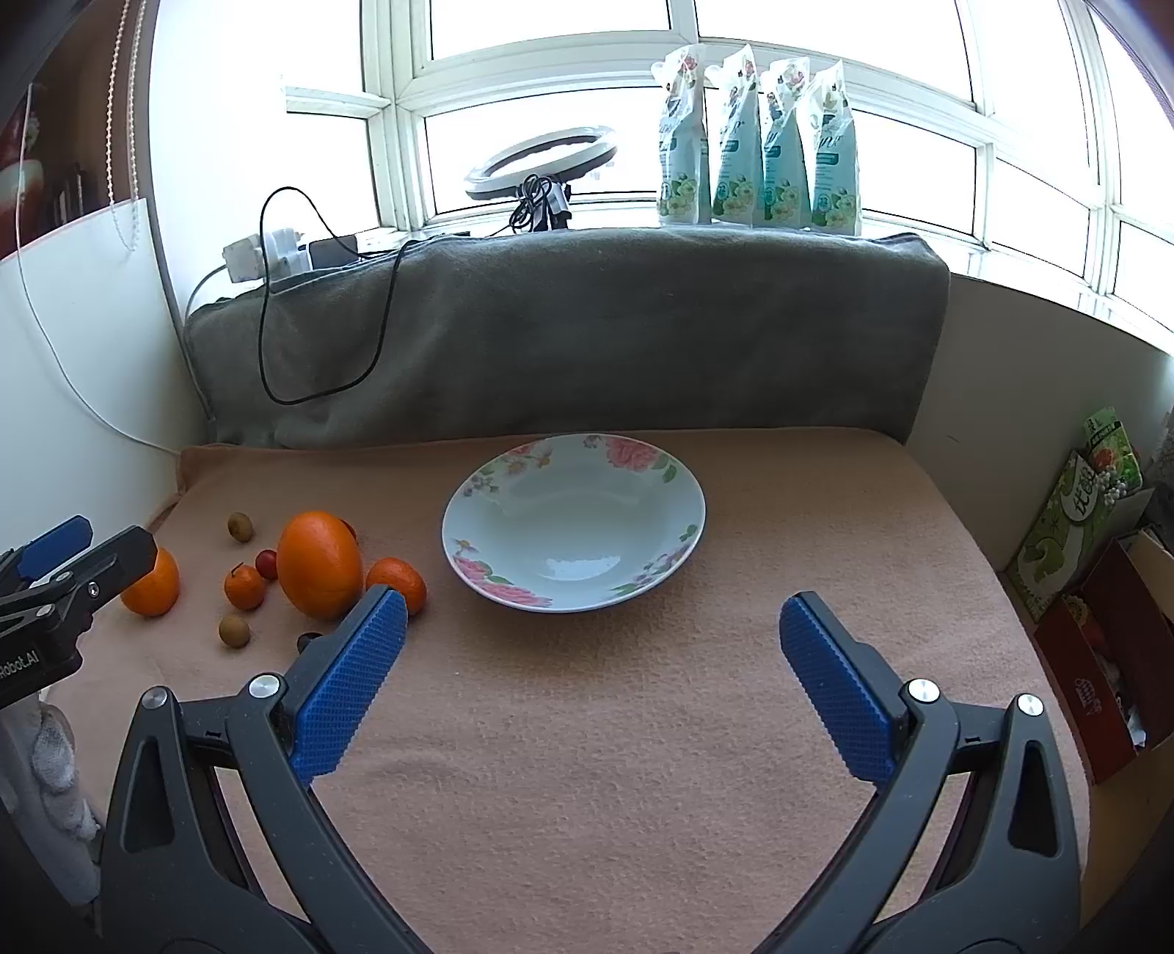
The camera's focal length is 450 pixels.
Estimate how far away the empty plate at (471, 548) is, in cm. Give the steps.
Real size: about 17.9 cm
Edge pixels: (443, 545), (706, 501)
Size in pixels = sqrt((706 - 443)^2 + (545 - 501)^2) = 267 px
Distance = focal length * real size / size in pixels = 450 * 17.9 / 267 = 30.2 cm
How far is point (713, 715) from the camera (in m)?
0.201
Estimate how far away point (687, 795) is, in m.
0.166
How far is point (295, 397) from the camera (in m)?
0.404
